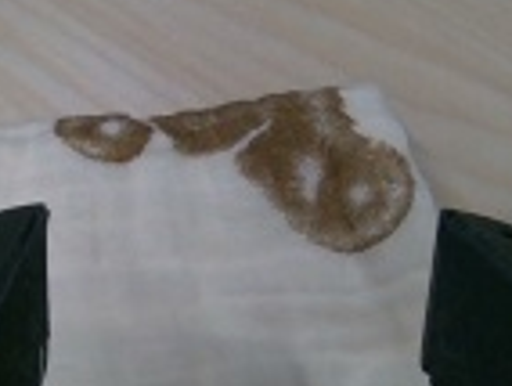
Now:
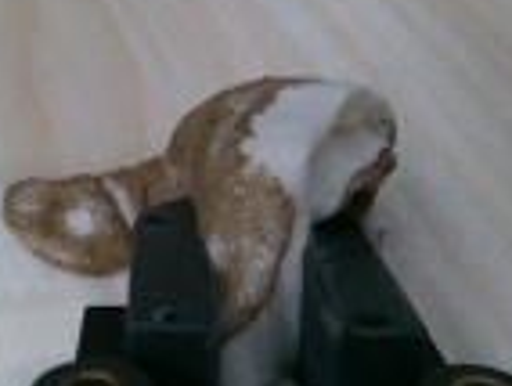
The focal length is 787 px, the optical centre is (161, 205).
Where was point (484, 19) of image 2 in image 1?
[161, 49]
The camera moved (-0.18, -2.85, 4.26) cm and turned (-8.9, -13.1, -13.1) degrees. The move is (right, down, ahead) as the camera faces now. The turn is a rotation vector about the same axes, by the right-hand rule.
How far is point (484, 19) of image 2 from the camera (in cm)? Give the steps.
In image 1: (161, 49)
Lens distortion: small
With the camera's turn undone = (161, 49) rotated by (8.9, 13.1, 13.1) degrees = (401, -64)
Shift in x = 401 - 484 = -83 px
Pixels from centre = 401 - 161 = 240 px
Depth = (focal length · move right - pixels from centre · move ahead) / shift = (787 · (-0.18) - 240 · 4.26) / (-83) = (-141.66 - 1022.4) / (-83) = -1164.06 / (-83) = 14.0 cm
